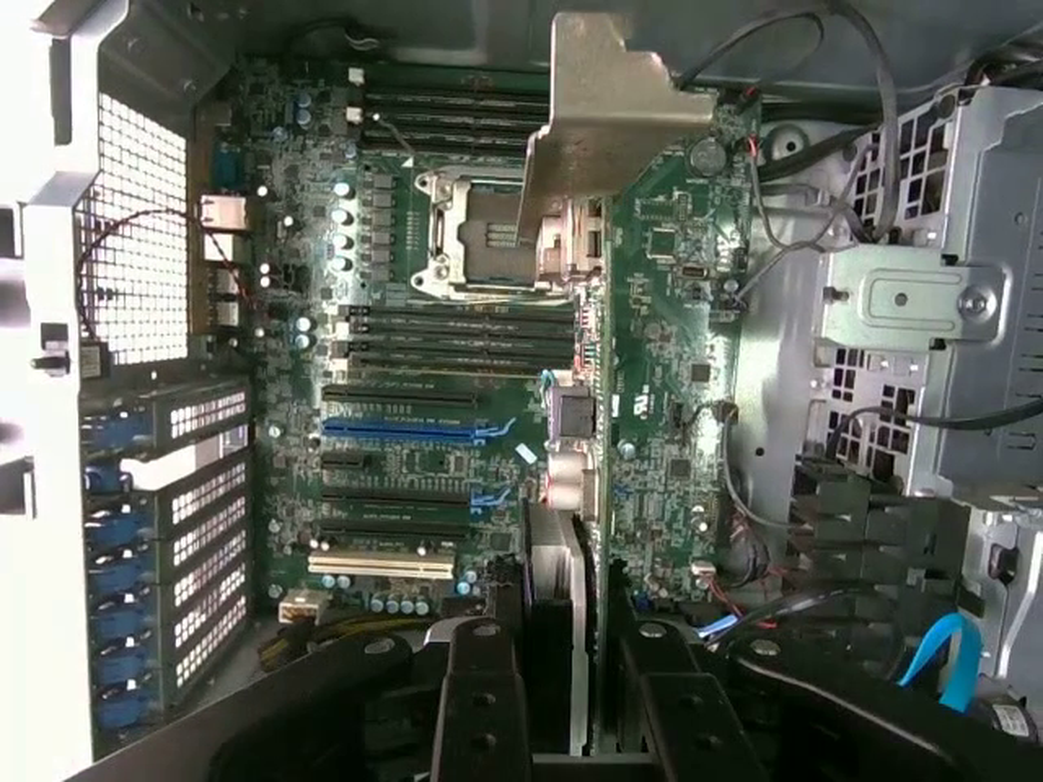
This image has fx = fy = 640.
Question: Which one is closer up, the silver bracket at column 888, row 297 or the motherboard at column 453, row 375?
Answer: The nearer one is the silver bracket.

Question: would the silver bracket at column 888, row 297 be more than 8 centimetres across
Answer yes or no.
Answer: No

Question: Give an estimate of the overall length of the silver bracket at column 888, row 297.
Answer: I'd say 8.7 centimetres.

